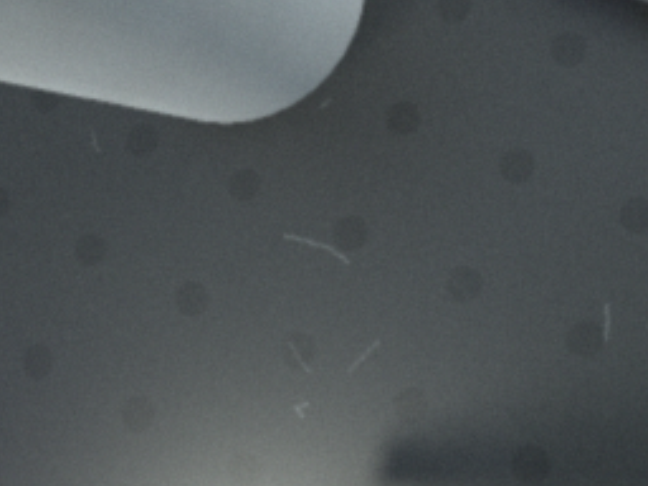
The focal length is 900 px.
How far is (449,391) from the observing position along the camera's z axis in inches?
6.90

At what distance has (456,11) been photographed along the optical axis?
0.182 m

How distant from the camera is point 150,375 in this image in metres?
0.197

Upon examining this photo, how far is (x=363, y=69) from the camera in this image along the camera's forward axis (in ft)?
0.615

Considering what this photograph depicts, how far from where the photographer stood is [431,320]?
17.8 centimetres

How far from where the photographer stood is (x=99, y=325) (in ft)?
0.663
